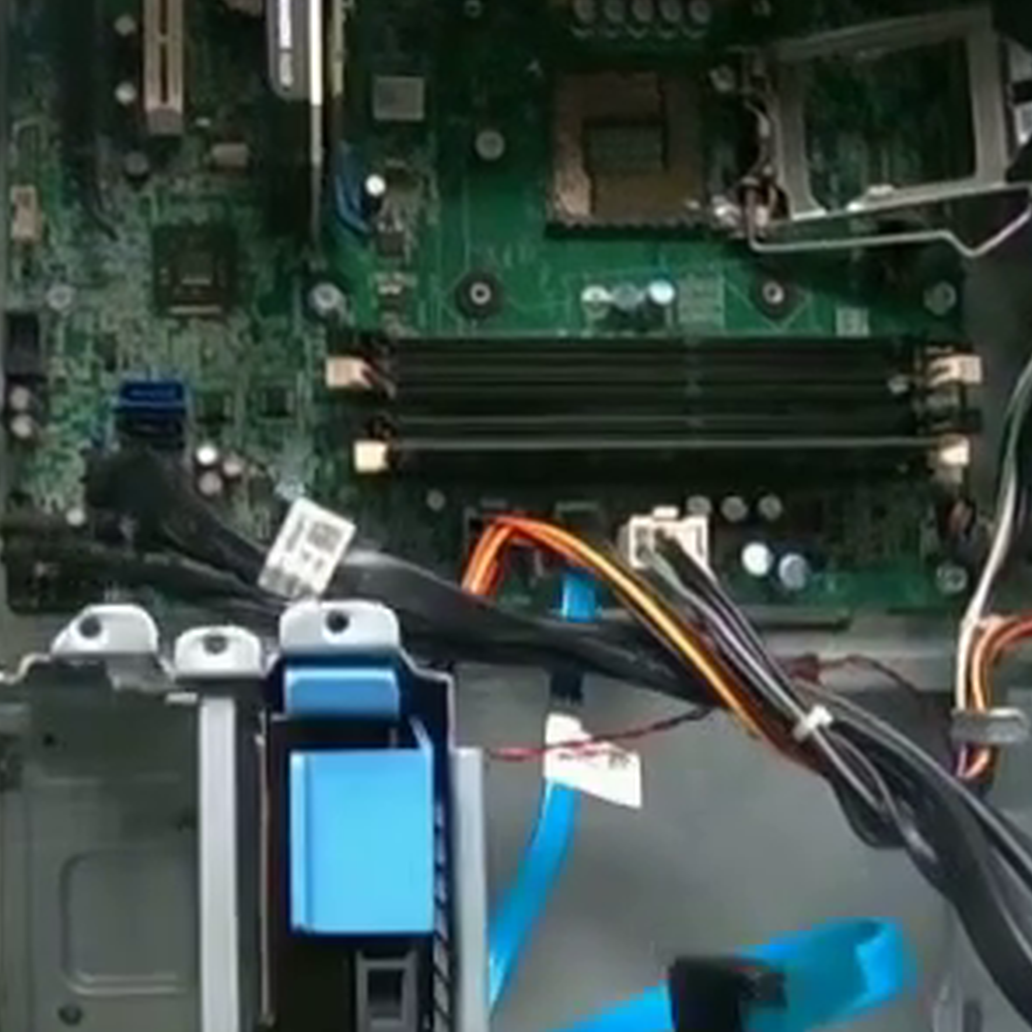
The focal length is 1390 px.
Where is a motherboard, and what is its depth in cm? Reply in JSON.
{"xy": [481, 155], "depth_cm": 34.9}
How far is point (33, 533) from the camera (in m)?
0.316
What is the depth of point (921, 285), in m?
0.351
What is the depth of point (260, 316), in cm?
34.8
